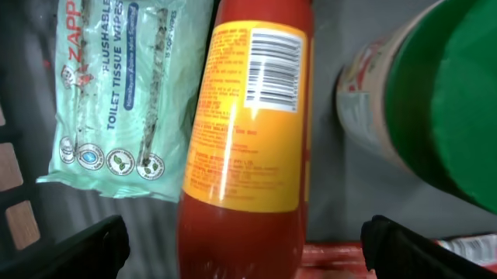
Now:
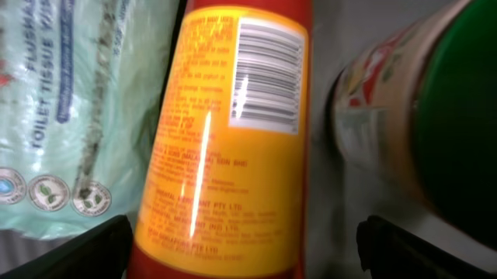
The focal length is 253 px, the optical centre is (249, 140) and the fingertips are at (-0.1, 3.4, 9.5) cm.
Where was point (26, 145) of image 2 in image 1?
[103, 126]
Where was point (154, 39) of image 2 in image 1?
[195, 43]
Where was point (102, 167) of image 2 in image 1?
[157, 142]
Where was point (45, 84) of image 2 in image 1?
[116, 80]
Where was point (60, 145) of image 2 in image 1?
[127, 126]
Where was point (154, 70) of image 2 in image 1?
[195, 67]
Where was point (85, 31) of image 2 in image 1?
[145, 40]
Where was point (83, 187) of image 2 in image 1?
[145, 158]
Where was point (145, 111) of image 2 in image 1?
[188, 99]
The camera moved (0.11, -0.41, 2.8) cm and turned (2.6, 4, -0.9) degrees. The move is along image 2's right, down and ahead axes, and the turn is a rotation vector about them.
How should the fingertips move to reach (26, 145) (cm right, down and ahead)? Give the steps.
Match in image 1: (103, 126)
Lens distortion: small
Corrected for the turn = (103, 126) rotated by (-2.6, -4, 0.9) degrees = (79, 135)
Disparity in x = 79 - 26 = 53 px
Pixels from centre = 79 - 249 = -170 px
Depth = (focal length * move right - pixels from centre * move ahead) / disparity = (253 * 0.11 - (-170) * 2.8) / 53 = (27.83 - (-476)) / 53 = 503.83 / 53 = 9.5 cm
Right of the camera = (x - centre x) * depth / focal length = (26 - 249) * 9.5 / 253 = -8.4 cm
Down from the camera = (y - centre y) * depth / focal length = (145 - 140) * 9.5 / 253 = 0.2 cm
Offset = (right, down, depth) - fingertips = (-8.4, 0.2, 9.5) - (-0.1, 3.4, 9.5) = (-8.3, -3.2, 0.0) cm
Would closing now pinch that exact spot? no
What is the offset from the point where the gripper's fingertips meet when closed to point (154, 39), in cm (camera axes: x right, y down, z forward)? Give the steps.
Match in image 1: (195, 43)
Lens distortion: small
Corrected for the turn = (195, 43) rotated by (-2.6, -4, 0.9) degrees = (179, 53)
Disparity in x = 179 - 154 = 25 px
Pixels from centre = 179 - 249 = -70 px
Depth = (focal length * move right - pixels from centre * move ahead) / disparity = (253 * 0.11 - (-70) * 2.8) / 25 = (27.83 - (-196)) / 25 = 223.83 / 25 = 9.0 cm
Right of the camera = (x - centre x) * depth / focal length = (154 - 249) * 9.0 / 253 = -3.4 cm
Down from the camera = (y - centre y) * depth / focal length = (39 - 140) * 9.0 / 253 = -3.6 cm
Offset = (right, down, depth) - fingertips = (-3.4, -3.6, 9.0) - (-0.1, 3.4, 9.5) = (-3.3, -7.0, -0.5) cm
Would closing now pinch that exact spot? no
